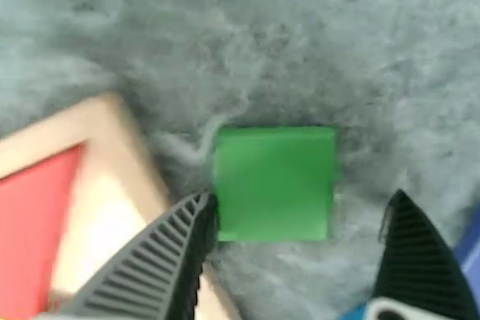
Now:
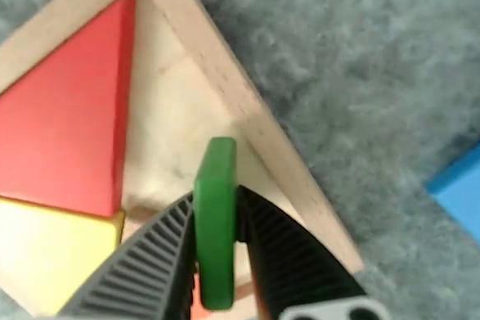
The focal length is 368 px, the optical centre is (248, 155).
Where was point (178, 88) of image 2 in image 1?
[119, 222]
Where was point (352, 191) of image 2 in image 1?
[275, 317]
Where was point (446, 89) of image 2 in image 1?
[363, 248]
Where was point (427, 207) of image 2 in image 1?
out of view
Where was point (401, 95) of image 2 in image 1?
[326, 248]
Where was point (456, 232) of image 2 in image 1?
out of view
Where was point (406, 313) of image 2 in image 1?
out of view
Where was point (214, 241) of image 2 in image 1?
out of view
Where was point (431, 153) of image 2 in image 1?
[346, 294]
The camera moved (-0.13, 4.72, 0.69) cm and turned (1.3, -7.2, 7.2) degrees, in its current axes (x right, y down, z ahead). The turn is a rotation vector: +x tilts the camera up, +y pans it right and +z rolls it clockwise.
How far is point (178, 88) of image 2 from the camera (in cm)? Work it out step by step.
Same point in image 1: (119, 222)
Lens distortion: small
With the camera's turn undone = (119, 222) rotated by (-1.3, 7.2, -7.2) degrees = (178, 241)
Disparity in y = 241 − 88 = 153 px
Pixels from centre = 241 − 155 = 86 px
Depth = (focal length × move down − pixels from centre × move ahead) / disparity = (368 × 4.72 − 86 × 0.69) / 153 = (1736.96 − 59.34) / 153 = 1677.62 / 153 = 11.0 cm
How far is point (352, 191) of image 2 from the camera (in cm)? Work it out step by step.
Same point in image 1: (275, 317)
Lens distortion: small
With the camera's turn undone = (275, 317) rotated by (-1.3, 7.2, -7.2) degrees = (344, 323)
Disparity in y = 323 − 191 = 132 px
Pixels from centre = 323 − 155 = 168 px
Depth = (focal length × move down − pixels from centre × move ahead) / disparity = (368 × 4.72 − 168 × 0.69) / 132 = (1736.96 − 115.92) / 132 = 1621.04 / 132 = 12.3 cm
